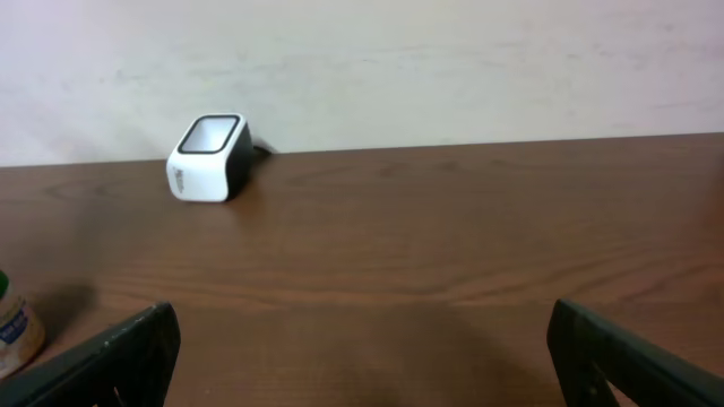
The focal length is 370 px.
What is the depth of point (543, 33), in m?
0.507
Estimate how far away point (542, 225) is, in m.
0.392
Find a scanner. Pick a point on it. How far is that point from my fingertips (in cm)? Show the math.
Where the fingertips would meet: at (357, 336), depth ~ 9.5 cm
Scanner: at (210, 157), depth ~ 45.9 cm
Ahead = object depth - fingertip depth = 45.9 - 9.5 = 36.4 cm
Right of the fingertips ~ -18.5 cm
Down from the fingertips ~ -9.0 cm
Total distance = sqrt(ahead**2 + right**2 + down**2) = sqrt(36.4**2 + (-18.5)**2 + (-9.0)**2) = 41.8 cm
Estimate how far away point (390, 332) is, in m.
0.290
